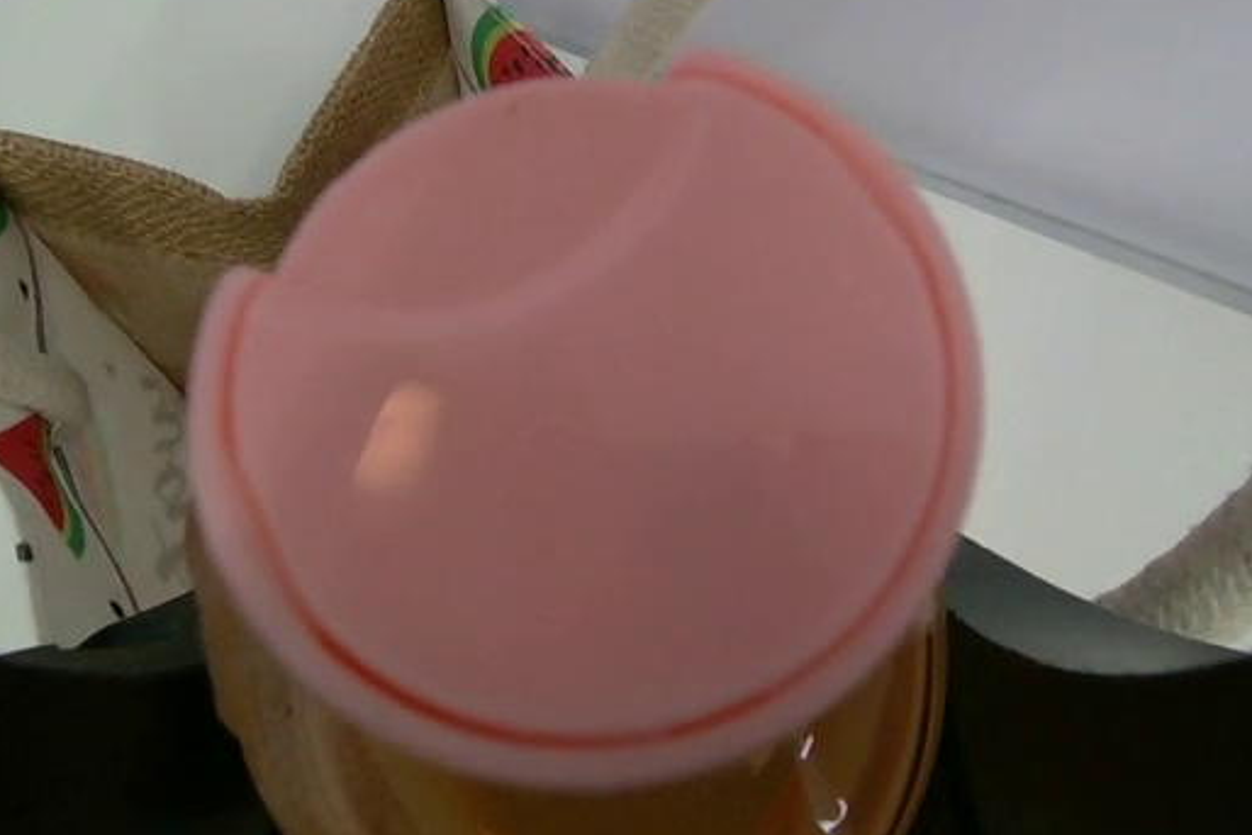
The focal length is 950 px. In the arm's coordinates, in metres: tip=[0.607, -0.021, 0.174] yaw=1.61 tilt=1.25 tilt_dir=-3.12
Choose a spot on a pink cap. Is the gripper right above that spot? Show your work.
Pink cap: pixel (588, 417)
Spot straight below the gripper: (629, 454)
Error right in the picture ≈ -0.006 m
Error up in the picture ≈ -0.019 m, after correcting for the viewing angle (in raw pixels, the point is above the landing spot)
Picture right, in the arm's axes = (cos(yaw), sin(yaw)) = (cos(1.61), sin(1.61)) = (-0.039, 0.999)
Picture up, in the arm's axes = (-sin(yaw), cos(yaw)) = (-0.999, -0.039)
Move = error right × picture right + error up × picture up = -0.006 × (-0.039, 0.999) + (-0.019) × (-0.999, -0.039) = (0.019, -0.005) m
Goal = tip + move = (0.607, -0.021) + (0.019, -0.005) = (0.626, -0.026) m
Distance to move = √(0.019² + (-0.005)²) = 0.01965 m
Lined up (within 0.02 m)? 0.01965 < 0.02, so yes
